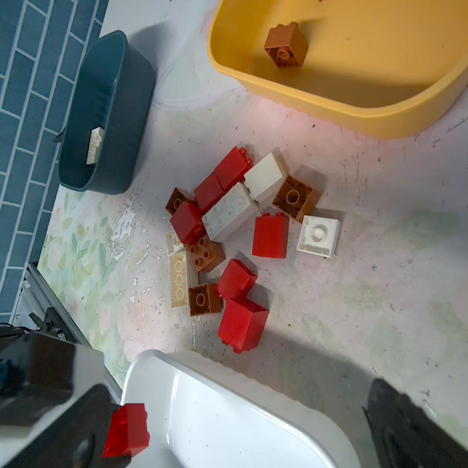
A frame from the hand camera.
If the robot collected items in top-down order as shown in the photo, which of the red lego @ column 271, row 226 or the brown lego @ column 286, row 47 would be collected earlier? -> the brown lego
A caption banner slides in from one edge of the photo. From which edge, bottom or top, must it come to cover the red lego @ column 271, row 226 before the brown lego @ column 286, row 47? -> bottom
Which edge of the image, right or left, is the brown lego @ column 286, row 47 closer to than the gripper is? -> right
